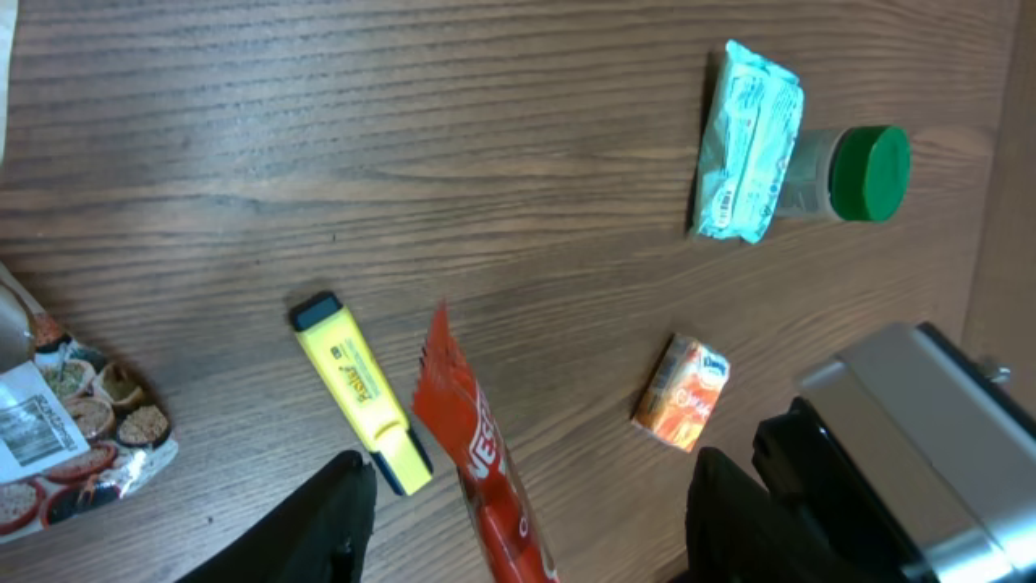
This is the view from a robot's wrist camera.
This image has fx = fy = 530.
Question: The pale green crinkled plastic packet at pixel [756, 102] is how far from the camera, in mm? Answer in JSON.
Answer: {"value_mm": 358}

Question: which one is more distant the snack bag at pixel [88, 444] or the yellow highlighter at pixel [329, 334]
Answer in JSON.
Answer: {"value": "yellow highlighter"}

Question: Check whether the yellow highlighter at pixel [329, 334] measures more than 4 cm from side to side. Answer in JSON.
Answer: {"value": false}

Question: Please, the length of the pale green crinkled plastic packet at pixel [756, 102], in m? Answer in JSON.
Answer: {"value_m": 0.124}

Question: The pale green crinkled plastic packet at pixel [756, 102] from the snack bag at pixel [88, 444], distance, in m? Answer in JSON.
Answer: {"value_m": 0.404}

